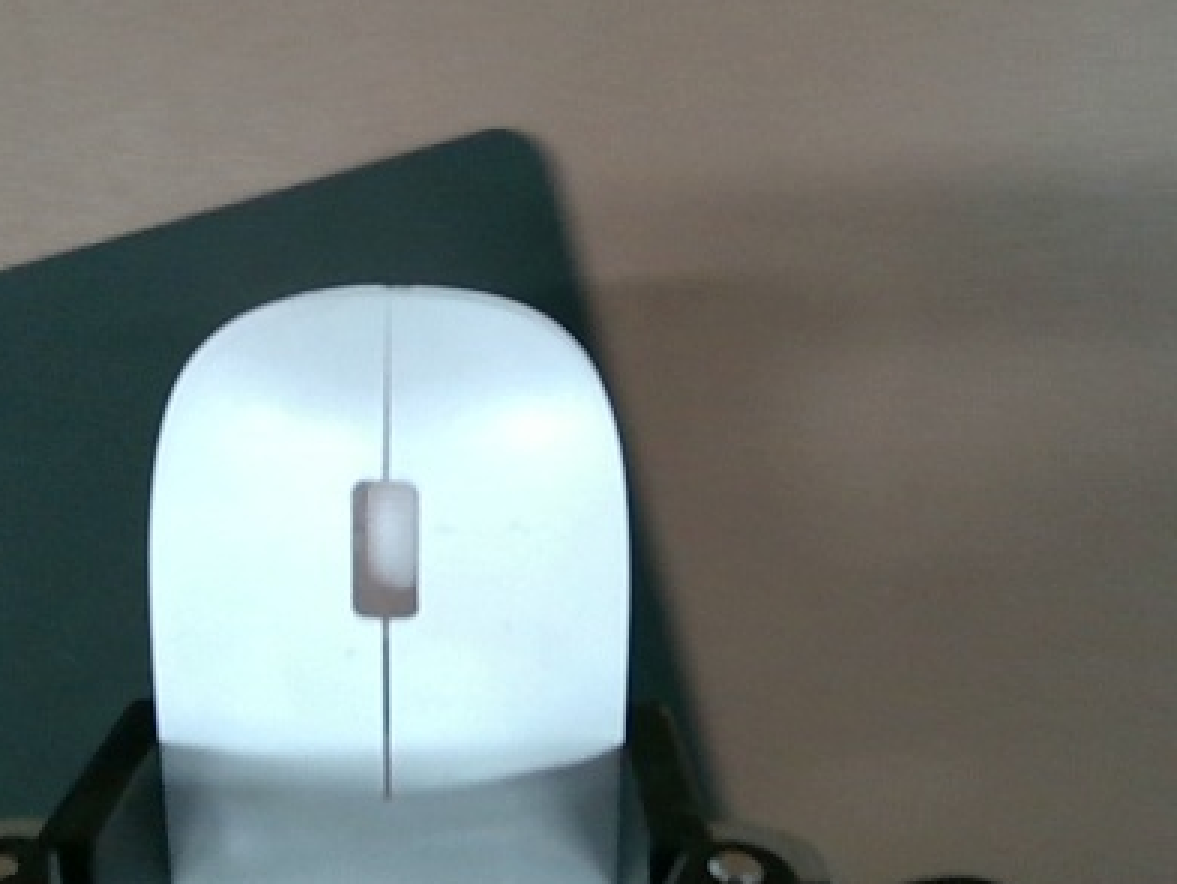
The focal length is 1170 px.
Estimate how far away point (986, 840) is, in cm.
22.7
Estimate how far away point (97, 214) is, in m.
0.228
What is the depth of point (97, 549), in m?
0.235
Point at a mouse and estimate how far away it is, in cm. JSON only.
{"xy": [387, 534], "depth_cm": 14.5}
